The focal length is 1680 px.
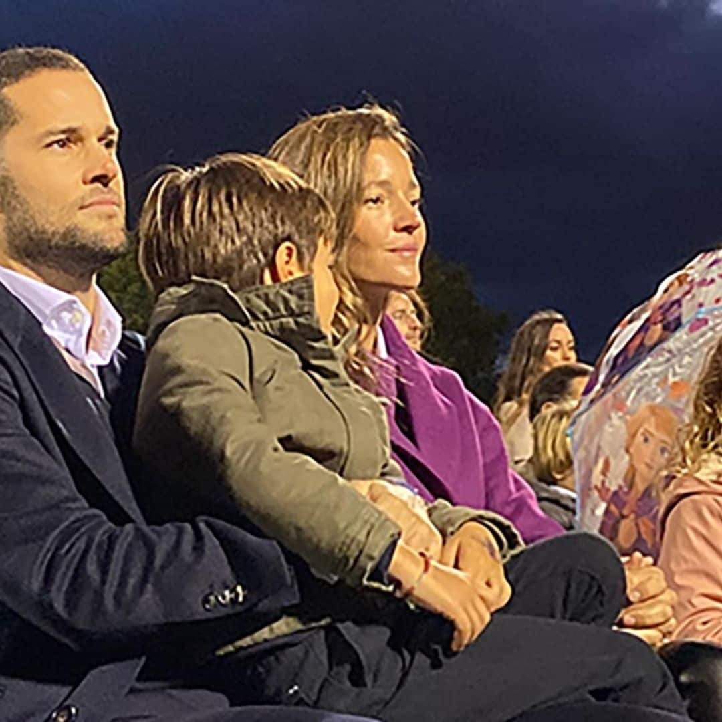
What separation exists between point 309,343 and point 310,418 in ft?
0.38

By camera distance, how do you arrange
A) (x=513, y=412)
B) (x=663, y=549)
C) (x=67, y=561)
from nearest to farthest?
(x=67, y=561) → (x=663, y=549) → (x=513, y=412)

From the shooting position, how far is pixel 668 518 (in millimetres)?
3258

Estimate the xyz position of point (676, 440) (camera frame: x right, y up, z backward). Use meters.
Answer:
(0.66, -0.17, -3.52)

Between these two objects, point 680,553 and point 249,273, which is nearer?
point 249,273

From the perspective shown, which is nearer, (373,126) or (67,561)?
(67,561)

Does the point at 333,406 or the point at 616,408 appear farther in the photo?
the point at 616,408

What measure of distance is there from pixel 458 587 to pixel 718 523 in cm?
117

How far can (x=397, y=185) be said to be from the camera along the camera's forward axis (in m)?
2.98

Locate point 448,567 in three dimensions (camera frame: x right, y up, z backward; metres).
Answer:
(0.11, -0.27, -2.17)

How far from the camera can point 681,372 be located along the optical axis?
142 inches

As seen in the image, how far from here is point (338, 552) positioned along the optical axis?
202cm

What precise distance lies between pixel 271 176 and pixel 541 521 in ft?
3.13

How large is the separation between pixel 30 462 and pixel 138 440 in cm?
18

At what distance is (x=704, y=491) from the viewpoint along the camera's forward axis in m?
3.22

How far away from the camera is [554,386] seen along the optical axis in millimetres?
6066

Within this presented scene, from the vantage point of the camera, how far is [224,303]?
222cm

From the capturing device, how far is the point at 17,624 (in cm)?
206

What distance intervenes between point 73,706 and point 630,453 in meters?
1.83

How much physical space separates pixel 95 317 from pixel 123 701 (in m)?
0.64

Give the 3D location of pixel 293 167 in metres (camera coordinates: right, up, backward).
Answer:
(-0.12, 0.34, -2.96)

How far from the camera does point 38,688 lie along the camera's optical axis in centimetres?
204

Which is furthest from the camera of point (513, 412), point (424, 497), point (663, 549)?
point (513, 412)
